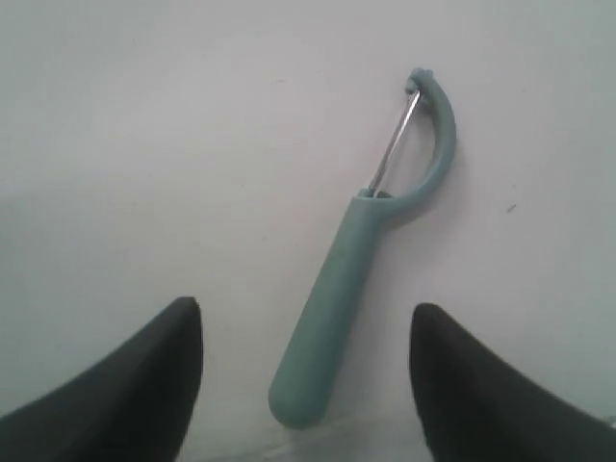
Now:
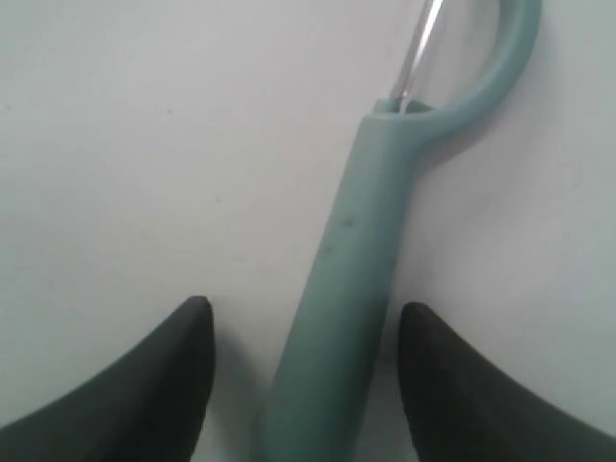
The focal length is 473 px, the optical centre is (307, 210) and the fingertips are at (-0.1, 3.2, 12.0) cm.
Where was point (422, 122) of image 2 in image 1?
[386, 204]
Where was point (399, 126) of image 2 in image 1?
[373, 205]
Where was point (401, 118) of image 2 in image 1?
[374, 200]
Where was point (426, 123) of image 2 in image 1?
[389, 204]
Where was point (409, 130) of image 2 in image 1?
[378, 207]
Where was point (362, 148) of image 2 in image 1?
[350, 212]
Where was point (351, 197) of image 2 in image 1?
[342, 237]
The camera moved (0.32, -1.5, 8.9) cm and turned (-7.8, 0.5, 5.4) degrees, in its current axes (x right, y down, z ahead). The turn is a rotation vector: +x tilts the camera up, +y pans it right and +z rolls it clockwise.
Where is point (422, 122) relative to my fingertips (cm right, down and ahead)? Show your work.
Match in image 1: (386, 204)
Lens distortion: small
Corrected for the turn = (386, 204) rotated by (7.8, -0.5, -5.4) degrees = (379, 132)
Shift in x = 379 - 422 = -43 px
Pixels from centre = 379 - 307 = 72 px
Depth = (focal length · move right - pixels from centre · move ahead) / shift = (473 · 0.32 - 72 · 8.9) / (-43) = (151.36 - 640.8) / (-43) = -489.44 / (-43) = 11.4 cm
Right of the camera = (x - centre x) · depth / focal length = (422 - 307) · 11.4 / 473 = 2.8 cm
Down from the camera = (y - centre y) · depth / focal length = (122 - 210) · 11.4 / 473 = -2.1 cm
Offset = (right, down, depth) - fingertips = (2.8, -2.1, 11.4) - (-0.1, 3.2, 12.0) = (2.9, -5.3, -0.6) cm
Would the fingertips close on that exact spot? no
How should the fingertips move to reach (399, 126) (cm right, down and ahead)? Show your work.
Match in image 1: (373, 205)
Lens distortion: small
Corrected for the turn = (373, 205) rotated by (7.8, -0.5, -5.4) degrees = (366, 134)
Shift in x = 366 - 399 = -33 px
Pixels from centre = 366 - 307 = 59 px
Depth = (focal length · move right - pixels from centre · move ahead) / shift = (473 · 0.32 - 59 · 8.9) / (-33) = (151.36 - 525.1) / (-33) = -373.74 / (-33) = 11.3 cm
Right of the camera = (x - centre x) · depth / focal length = (399 - 307) · 11.3 / 473 = 2.2 cm
Down from the camera = (y - centre y) · depth / focal length = (126 - 210) · 11.3 / 473 = -2.0 cm
Offset = (right, down, depth) - fingertips = (2.2, -2.0, 11.3) - (-0.1, 3.2, 12.0) = (2.3, -5.2, -0.7) cm
Would the fingertips close on that exact spot? no
